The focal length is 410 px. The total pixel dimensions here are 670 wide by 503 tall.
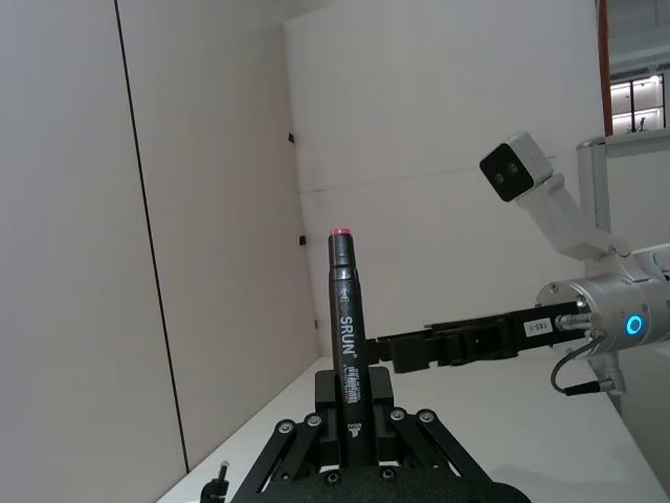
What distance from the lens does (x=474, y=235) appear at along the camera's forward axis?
755 millimetres

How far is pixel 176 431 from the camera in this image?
49.8cm

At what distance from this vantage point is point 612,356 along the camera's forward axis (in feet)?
0.998

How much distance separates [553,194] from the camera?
31.7 cm

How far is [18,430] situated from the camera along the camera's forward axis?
0.337 meters

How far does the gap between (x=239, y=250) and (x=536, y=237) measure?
509 millimetres

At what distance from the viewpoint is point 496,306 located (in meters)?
0.756

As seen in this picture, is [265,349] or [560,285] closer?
[560,285]

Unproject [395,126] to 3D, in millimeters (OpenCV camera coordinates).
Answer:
(111, -226, 781)

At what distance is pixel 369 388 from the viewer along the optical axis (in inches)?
6.75

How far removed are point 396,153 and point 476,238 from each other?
0.718ft

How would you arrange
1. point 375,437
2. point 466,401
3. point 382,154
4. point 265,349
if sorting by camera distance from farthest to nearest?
point 382,154 → point 265,349 → point 466,401 → point 375,437

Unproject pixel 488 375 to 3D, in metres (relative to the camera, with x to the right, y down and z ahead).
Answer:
(0.270, 0.231, 0.730)

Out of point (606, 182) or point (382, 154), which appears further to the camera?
point (382, 154)

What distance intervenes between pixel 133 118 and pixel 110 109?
0.031m

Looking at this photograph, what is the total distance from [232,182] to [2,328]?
1.192ft

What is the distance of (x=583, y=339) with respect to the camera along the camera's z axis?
0.281 metres

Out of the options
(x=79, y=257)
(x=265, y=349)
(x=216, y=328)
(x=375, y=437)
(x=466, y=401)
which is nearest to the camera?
(x=375, y=437)

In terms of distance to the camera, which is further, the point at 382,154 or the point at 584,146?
the point at 382,154

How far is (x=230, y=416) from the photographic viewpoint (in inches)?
23.59

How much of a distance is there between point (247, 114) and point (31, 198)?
389 millimetres

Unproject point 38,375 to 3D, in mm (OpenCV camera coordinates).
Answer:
(-258, 113, 353)

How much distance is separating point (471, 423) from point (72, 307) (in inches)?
20.04
